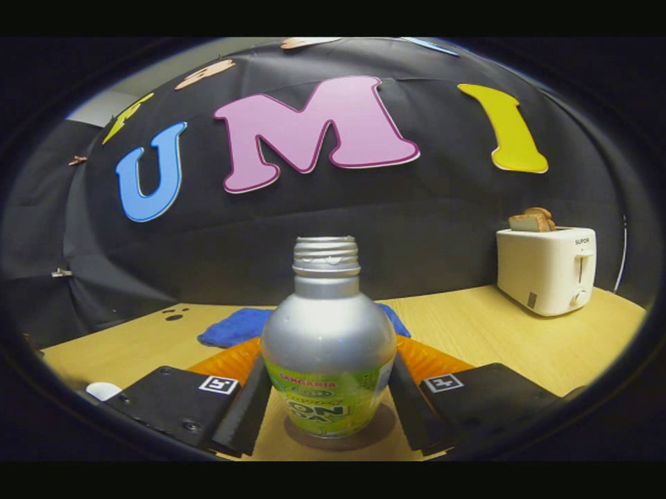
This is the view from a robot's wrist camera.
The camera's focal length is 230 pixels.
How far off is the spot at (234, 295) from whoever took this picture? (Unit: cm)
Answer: ~48.8 cm
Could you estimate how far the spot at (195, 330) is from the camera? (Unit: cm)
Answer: ~37.3 cm
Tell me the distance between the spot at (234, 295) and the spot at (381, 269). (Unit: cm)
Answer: ~35.3 cm
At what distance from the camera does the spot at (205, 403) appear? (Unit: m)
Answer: ~0.047 m
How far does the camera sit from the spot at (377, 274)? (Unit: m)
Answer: ~0.426 m
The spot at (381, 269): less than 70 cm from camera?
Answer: Yes
